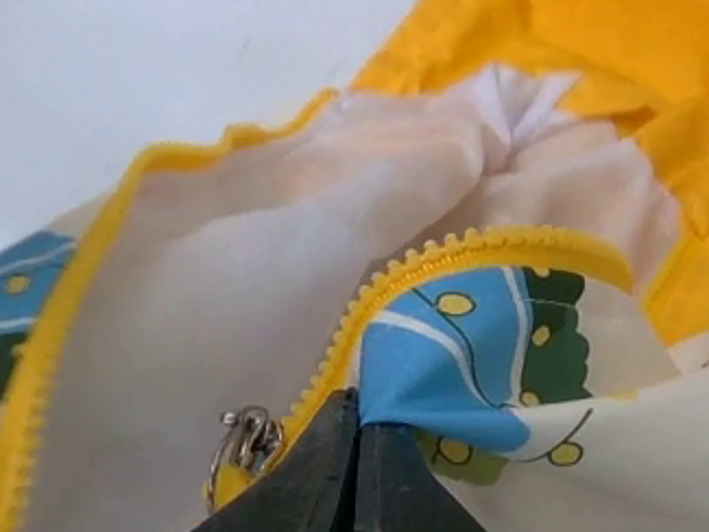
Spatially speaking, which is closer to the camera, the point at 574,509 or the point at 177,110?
the point at 574,509

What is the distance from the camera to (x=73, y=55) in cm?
53.8

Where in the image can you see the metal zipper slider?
[247,439]

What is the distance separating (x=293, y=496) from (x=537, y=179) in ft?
0.886

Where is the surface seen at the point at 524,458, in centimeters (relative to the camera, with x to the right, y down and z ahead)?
(2.7, 3.1, 13.5)

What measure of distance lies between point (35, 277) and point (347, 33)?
33.9 cm

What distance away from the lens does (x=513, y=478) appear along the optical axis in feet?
0.448

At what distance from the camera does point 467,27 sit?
41.9cm

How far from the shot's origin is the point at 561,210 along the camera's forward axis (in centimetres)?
34.0

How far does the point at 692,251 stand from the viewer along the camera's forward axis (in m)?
0.326

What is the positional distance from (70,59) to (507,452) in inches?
18.68

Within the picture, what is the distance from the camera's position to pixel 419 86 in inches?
16.03

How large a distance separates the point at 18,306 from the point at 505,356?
95 mm

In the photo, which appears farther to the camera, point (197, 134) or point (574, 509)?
point (197, 134)

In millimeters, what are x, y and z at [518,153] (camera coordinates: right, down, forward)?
(70, -48, 365)

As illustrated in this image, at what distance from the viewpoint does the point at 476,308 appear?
0.454 feet

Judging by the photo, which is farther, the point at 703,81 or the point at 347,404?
the point at 703,81

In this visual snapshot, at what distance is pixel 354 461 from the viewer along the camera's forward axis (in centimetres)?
11.1
